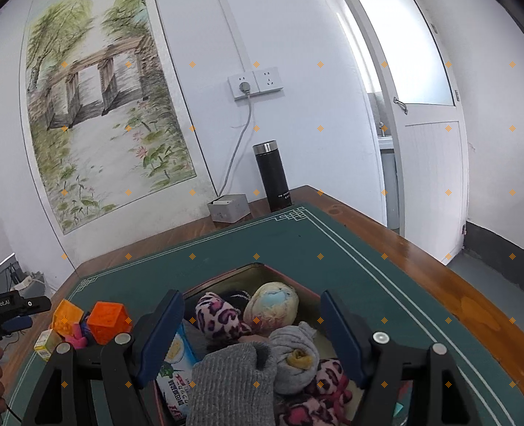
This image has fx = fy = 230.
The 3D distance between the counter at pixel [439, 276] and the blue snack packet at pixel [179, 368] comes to 34 centimeters.
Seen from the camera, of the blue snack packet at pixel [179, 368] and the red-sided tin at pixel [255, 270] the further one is the red-sided tin.
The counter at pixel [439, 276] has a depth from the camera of 24 centimeters.
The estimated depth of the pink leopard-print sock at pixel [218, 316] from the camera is 19 centimeters.
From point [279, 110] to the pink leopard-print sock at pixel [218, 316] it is 71 centimeters.
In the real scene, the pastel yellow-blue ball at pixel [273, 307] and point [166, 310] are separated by 15 centimeters, point to point.
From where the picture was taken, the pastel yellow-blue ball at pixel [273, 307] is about 21 centimeters away.
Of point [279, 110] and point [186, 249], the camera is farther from point [279, 110].
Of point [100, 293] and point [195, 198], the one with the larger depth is point [195, 198].
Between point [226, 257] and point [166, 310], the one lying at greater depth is point [226, 257].
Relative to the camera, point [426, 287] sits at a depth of 23 centimeters.
